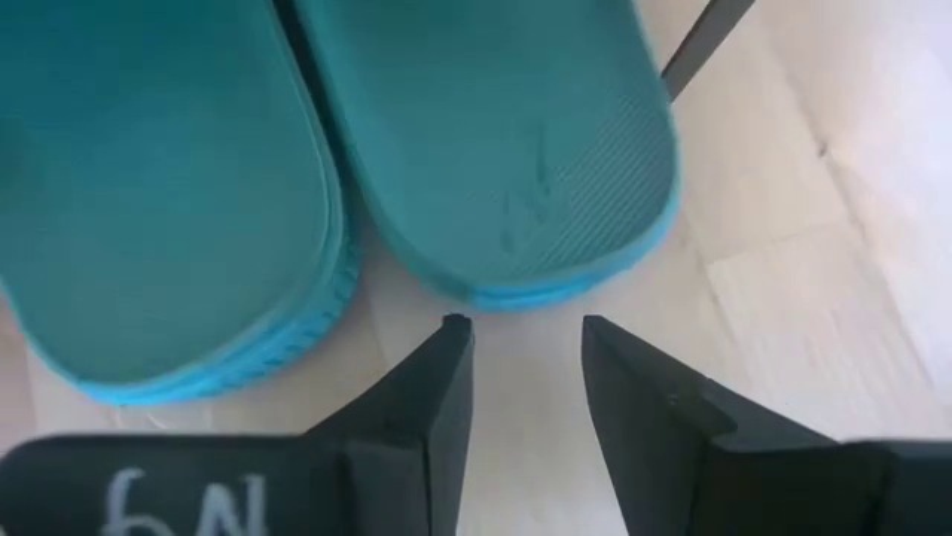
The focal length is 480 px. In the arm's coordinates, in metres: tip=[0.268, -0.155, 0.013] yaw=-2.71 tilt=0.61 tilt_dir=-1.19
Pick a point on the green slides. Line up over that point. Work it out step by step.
Green slides: pixel (491, 149)
Going straight down, the gripper lands at: (513, 357)
Error right in the image ≈ -0.007 m
Error up in the image ≈ 0.049 m
Image right, in the arm's axes = (cos(yaw), sin(yaw)) = (cos(-2.71), sin(-2.71)) = (-0.908, -0.418)
Image up, in the arm's axes = (-sin(yaw), cos(yaw)) = (0.418, -0.908)
Move = error right × image right + error up × image up = -0.007 × (-0.908, -0.418) + 0.049 × (0.418, -0.908) = (0.027, -0.042) m
Target = tip + move = (0.268, -0.155) + (0.027, -0.042) = (0.295, -0.197) m
Distance to move = √(0.027² + (-0.042)²) = 0.050 m
Lined up to begin with (within 0.02 m)? 0.050 ≥ 0.02, so no
